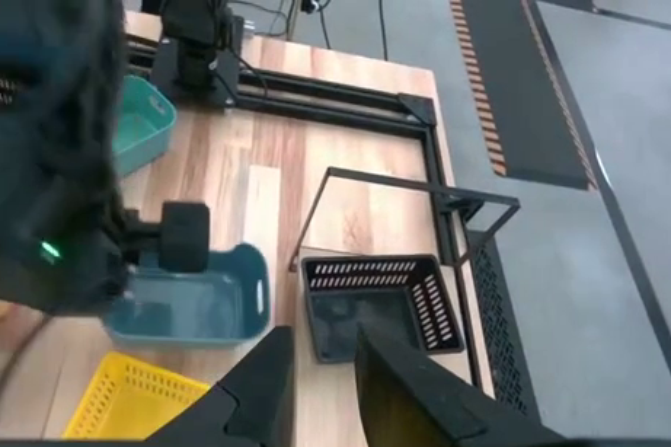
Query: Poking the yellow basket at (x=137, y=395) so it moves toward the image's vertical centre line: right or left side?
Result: Left
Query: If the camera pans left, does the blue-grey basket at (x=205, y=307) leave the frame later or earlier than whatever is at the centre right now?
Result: Later
